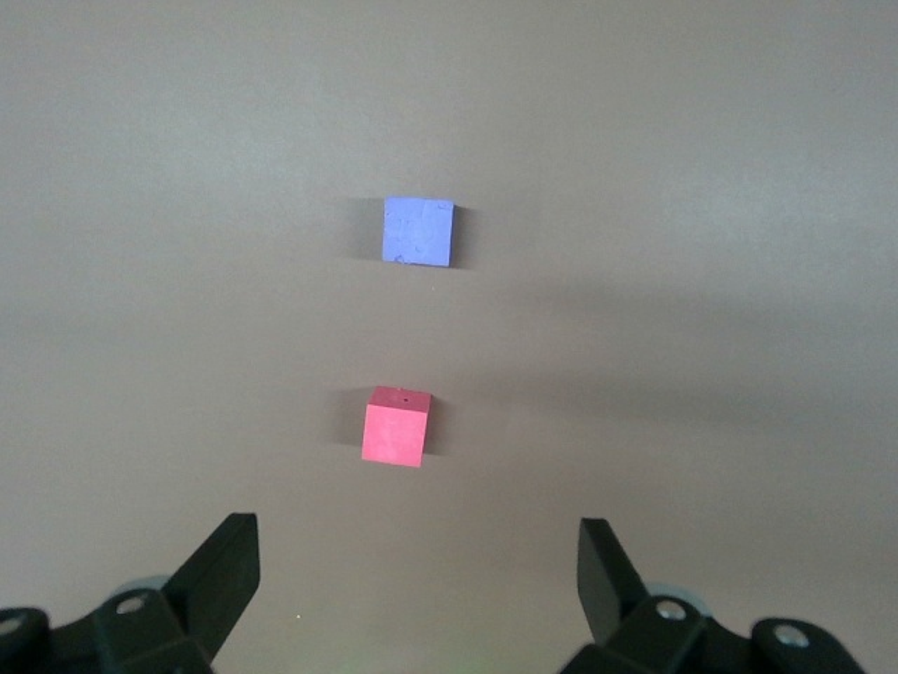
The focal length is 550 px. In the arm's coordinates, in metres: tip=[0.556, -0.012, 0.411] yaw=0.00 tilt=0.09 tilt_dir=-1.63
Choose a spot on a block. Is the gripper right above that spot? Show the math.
Block: pixel (397, 413)
Spot straight below the gripper: (445, 331)
Gap right in the image: about -0.048 m
Gap up in the image: about -0.073 m
Image right, in the arm's axes = (cos(yaw), sin(yaw)) = (cos(0.00), sin(0.00)) = (1.000, 0.000)
Image up, in the arm's axes = (-sin(yaw), cos(yaw)) = (0.000, 1.000)
Move = gap right * image right + gap up * image up = -0.048 * (1.000, 0.000) + (-0.073) * (0.000, 1.000) = (-0.048, -0.073) m
Goal = tip + move = (0.556, -0.012) + (-0.048, -0.073) = (0.508, -0.085) m
Length of the move = sqrt((-0.048)^2 + (-0.073)^2) = 0.087 m
Lined up (within 0.02 m)? 0.087 >= 0.02, so no
